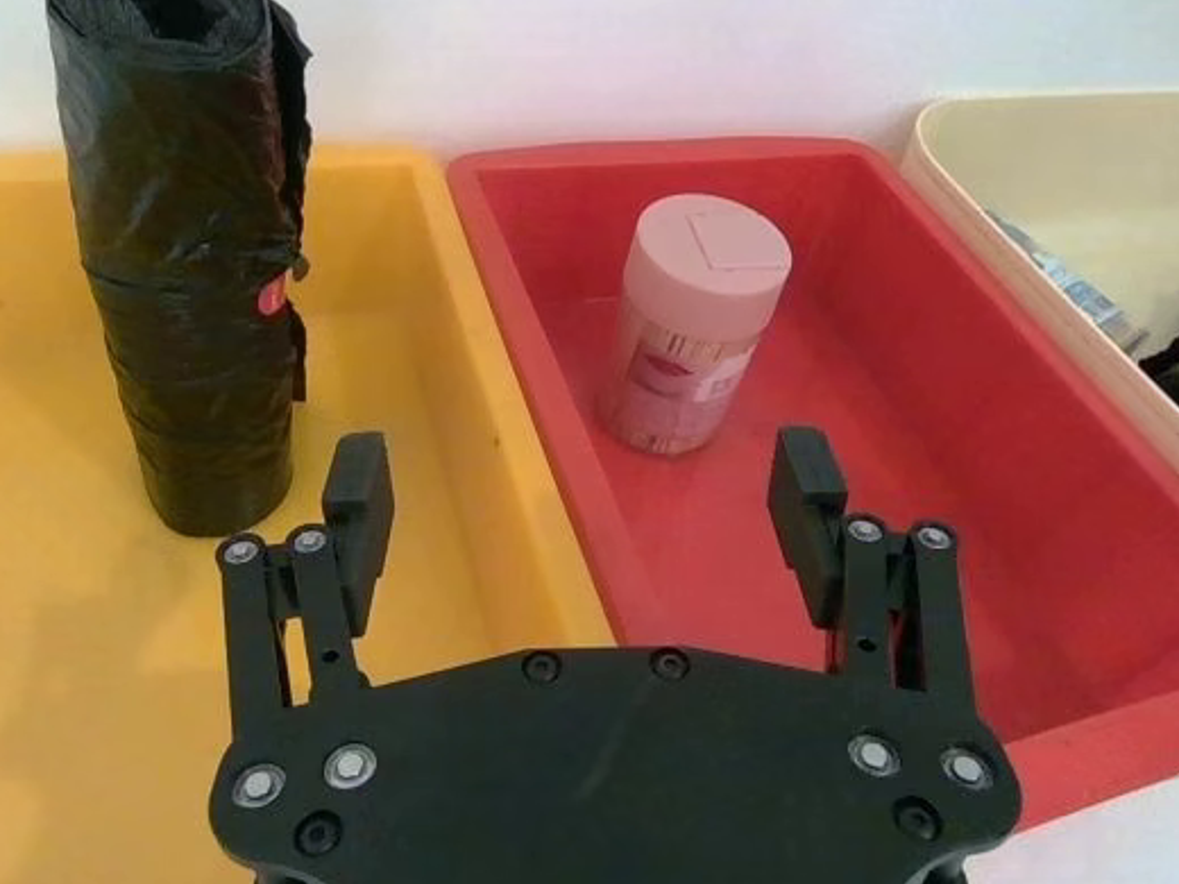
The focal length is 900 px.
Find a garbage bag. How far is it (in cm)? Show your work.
Location: (184, 223)
Opposite edges: (81, 247), (302, 220)
Size in pixels = sqrt((302 - 81)^2 + (247 - 220)^2) = 223 px
True size ≈ 4.9 cm
Depth = focal length * true size / size in pixels = 900 * 4.9 / 223 = 19.8 cm
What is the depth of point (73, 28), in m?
0.163
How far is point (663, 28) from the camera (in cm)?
32.3
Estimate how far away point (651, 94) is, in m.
0.340
